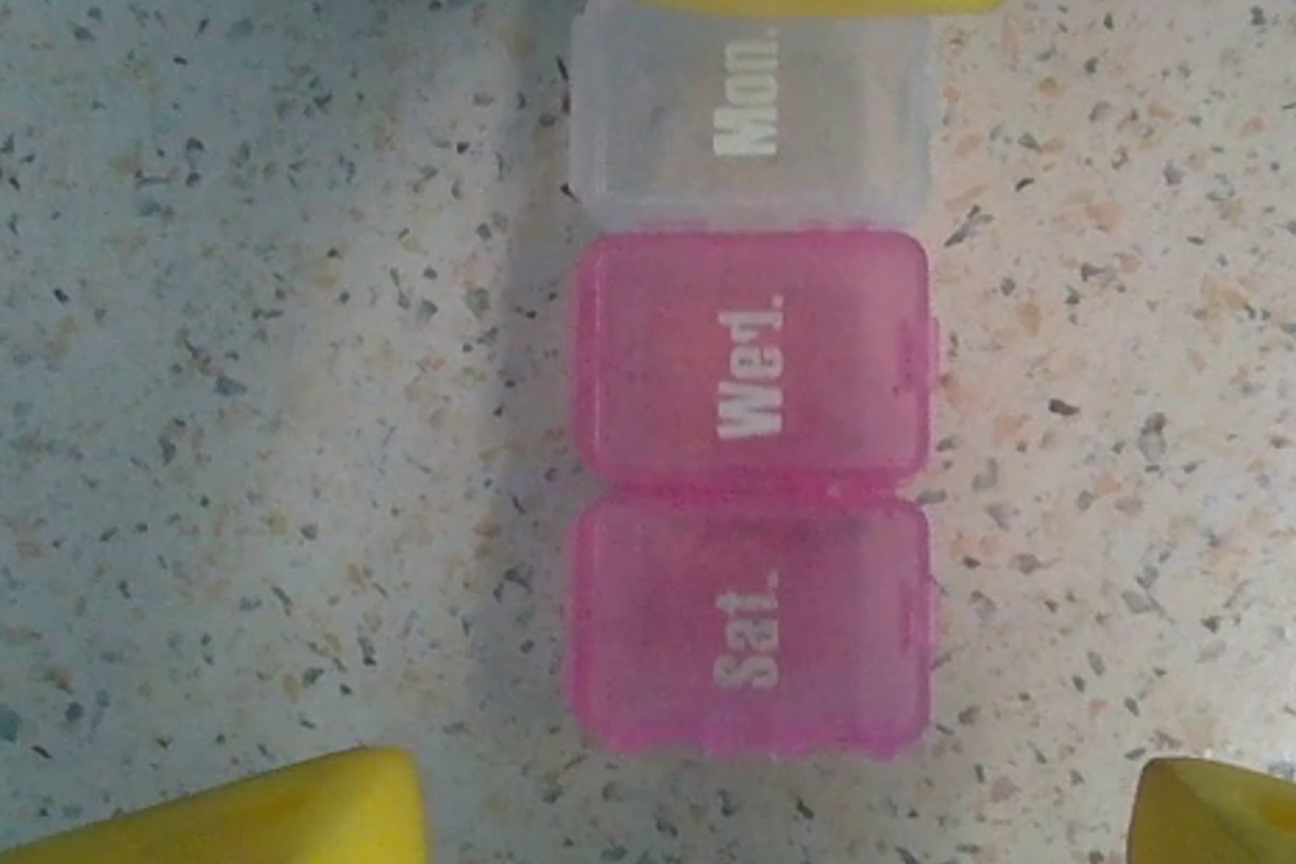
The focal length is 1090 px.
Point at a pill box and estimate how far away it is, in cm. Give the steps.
Position in the image: (742, 625)
Endpoints: (570, 621), (933, 628)
Apparent size = sqrt((933 - 570)^2 + (628 - 621)^2) = 363 px
Actual size ≈ 4.0 cm
Depth = focal length * actual size / apparent size = 1090 * 4.0 / 363 = 12.0 cm
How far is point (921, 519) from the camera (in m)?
0.12
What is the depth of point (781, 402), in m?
0.12
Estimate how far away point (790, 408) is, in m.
0.12
